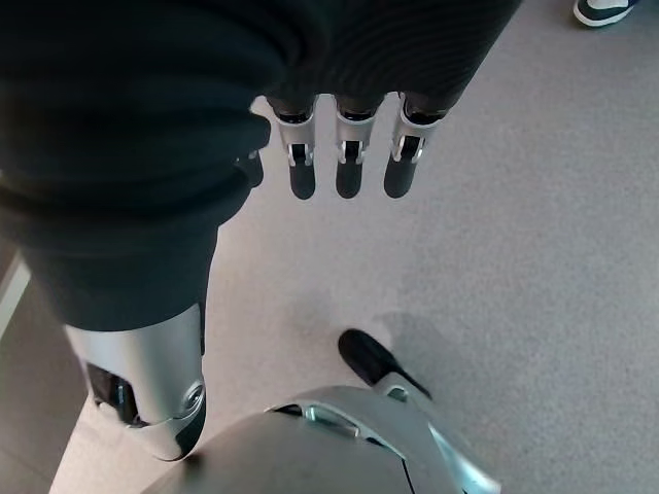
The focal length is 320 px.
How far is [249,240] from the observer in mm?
714

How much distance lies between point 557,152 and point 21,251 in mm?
778

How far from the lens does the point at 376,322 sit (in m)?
0.604

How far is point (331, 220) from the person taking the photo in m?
0.681

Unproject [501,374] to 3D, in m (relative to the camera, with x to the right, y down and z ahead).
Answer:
(0.309, 0.183, 0.537)

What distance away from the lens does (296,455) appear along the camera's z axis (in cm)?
16.6

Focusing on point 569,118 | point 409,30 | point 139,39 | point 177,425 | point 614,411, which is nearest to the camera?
point 139,39

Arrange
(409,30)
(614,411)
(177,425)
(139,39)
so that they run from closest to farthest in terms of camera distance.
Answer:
(139,39)
(409,30)
(177,425)
(614,411)

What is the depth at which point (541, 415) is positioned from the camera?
510mm

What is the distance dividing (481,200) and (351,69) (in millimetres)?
624

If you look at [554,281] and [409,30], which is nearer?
[409,30]

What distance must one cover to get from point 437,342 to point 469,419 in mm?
128

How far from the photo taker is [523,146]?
0.628 m

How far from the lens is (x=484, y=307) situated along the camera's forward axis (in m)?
0.569

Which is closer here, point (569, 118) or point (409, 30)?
point (409, 30)

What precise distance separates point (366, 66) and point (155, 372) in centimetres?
10.5

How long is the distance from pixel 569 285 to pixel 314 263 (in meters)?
0.448

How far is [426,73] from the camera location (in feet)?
0.282

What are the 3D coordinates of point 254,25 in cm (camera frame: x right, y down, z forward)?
(-1.1, -4.4, 6.0)

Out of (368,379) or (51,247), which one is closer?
(51,247)

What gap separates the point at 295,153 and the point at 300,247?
1.687 feet

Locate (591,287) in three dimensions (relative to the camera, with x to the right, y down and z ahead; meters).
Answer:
(0.462, 0.040, 0.540)

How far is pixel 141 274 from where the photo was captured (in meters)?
0.077
